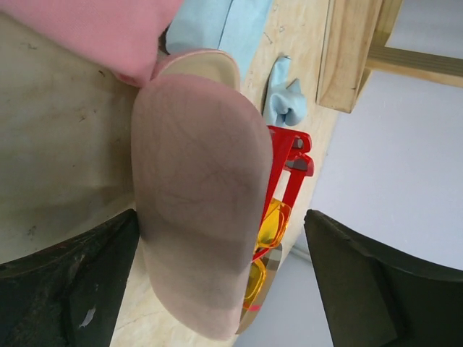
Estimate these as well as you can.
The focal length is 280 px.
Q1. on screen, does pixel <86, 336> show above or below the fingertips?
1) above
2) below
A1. 2

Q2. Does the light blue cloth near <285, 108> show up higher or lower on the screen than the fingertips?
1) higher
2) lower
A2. 1

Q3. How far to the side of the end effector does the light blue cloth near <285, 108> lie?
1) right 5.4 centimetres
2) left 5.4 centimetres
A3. 1

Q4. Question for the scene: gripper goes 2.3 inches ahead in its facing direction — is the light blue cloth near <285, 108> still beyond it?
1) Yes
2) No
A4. 1

